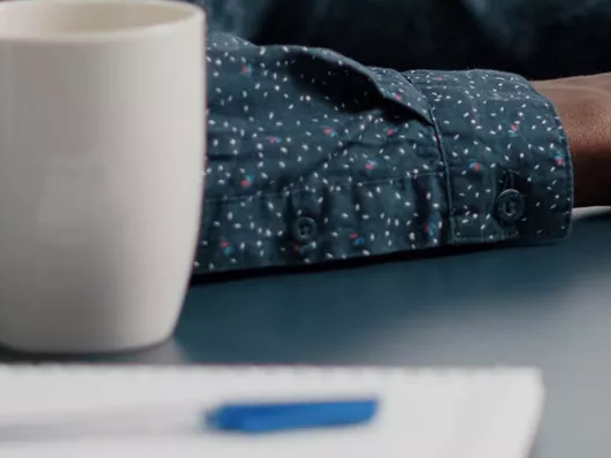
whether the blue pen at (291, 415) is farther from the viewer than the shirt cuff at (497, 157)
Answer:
no
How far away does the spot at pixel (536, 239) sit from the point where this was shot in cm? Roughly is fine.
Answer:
99 centimetres
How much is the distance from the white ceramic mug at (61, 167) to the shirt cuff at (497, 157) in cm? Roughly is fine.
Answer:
20 centimetres
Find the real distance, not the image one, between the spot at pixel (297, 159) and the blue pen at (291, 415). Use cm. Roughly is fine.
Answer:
19 centimetres
